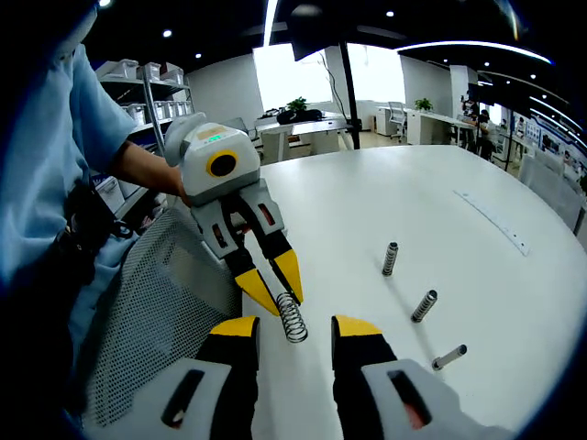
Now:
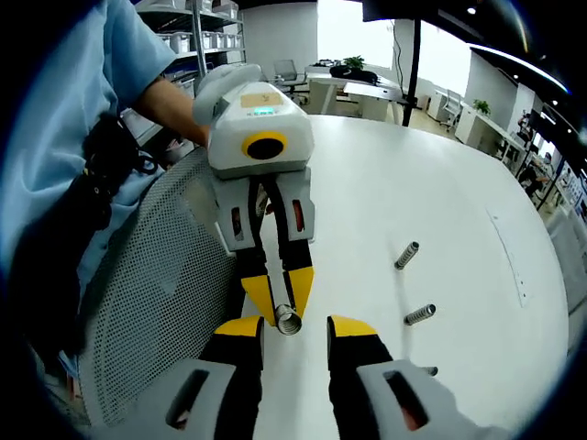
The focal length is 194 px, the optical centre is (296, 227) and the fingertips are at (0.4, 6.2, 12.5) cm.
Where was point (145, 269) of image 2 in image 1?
[136, 330]
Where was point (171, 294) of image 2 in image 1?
[167, 354]
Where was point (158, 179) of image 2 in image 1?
[136, 241]
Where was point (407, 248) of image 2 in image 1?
[387, 251]
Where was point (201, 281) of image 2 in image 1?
[195, 342]
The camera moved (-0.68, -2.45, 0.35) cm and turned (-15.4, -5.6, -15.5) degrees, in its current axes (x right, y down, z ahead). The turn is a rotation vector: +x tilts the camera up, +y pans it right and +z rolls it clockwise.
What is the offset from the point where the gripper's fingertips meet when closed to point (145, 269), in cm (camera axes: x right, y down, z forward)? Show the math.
In image 1: (136, 330)
Lens distortion: too large to triangulate
Depth by eye ≈ 16.2 cm
Right of the camera ≈ -16.7 cm
Down from the camera ≈ 4.7 cm
Offset = (right, down, depth) - fingertips = (-16.7, 4.7, 16.2) - (0.4, 6.2, 12.5) = (-17.1, -1.5, 3.7) cm
Between the fingers? no
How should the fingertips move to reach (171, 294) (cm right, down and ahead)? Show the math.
In image 1: (167, 354)
Lens distortion: too large to triangulate
Depth by eye ≈ 18.2 cm
Right of the camera ≈ -14.7 cm
Down from the camera ≈ 7.9 cm
Offset = (right, down, depth) - fingertips = (-14.7, 7.9, 18.2) - (0.4, 6.2, 12.5) = (-15.1, 1.7, 5.7) cm
Between the fingers? no
